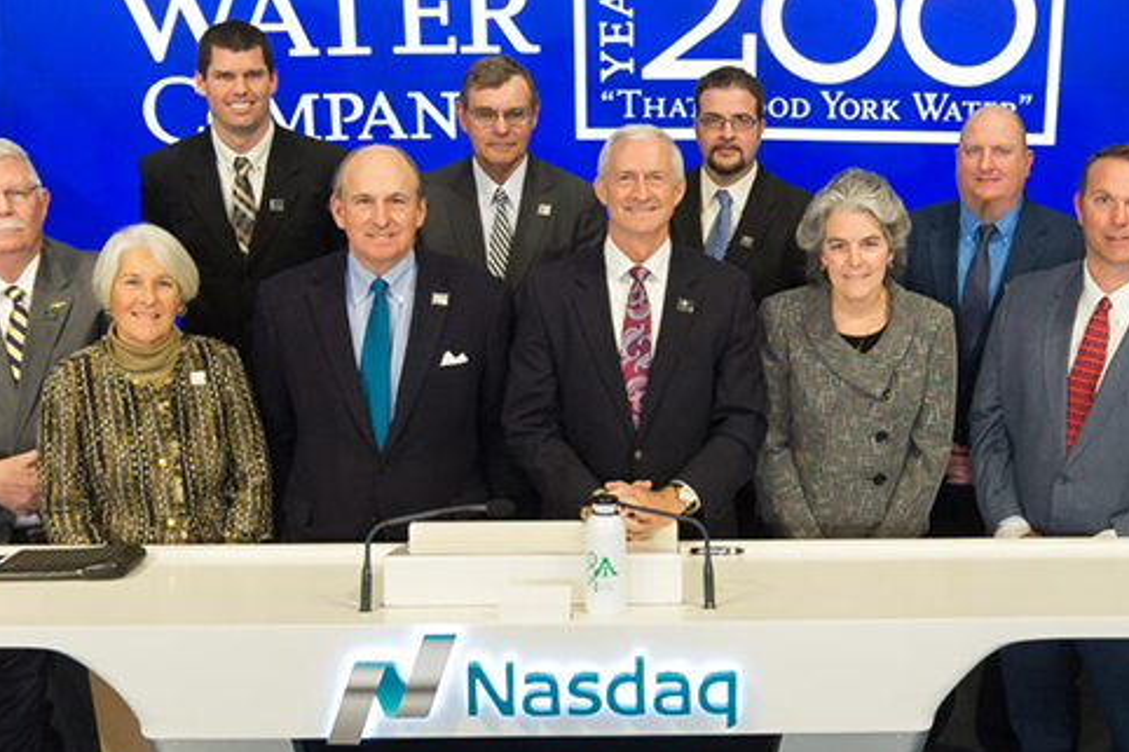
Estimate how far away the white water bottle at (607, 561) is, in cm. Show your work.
Endpoints: (605, 495), (604, 614)
Real size ≈ 18.3 cm
Size in the image = √((605 − 604)² + (614 − 495)²) = 119 px
Focal length ≈ 1650 px
Depth = focal length × real size ÷ size in the image = 1650 × 18.3 ÷ 119 = 253.7 cm
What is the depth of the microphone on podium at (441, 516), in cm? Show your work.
Endpoints: (358, 608), (513, 504)
Real size ≈ 42.8 cm
Size in the image = √((513 − 358)² + (608 − 504)²) = 187 px
Depth = focal length × real size ÷ size in the image = 1650 × 42.8 ÷ 187 = 377.6 cm
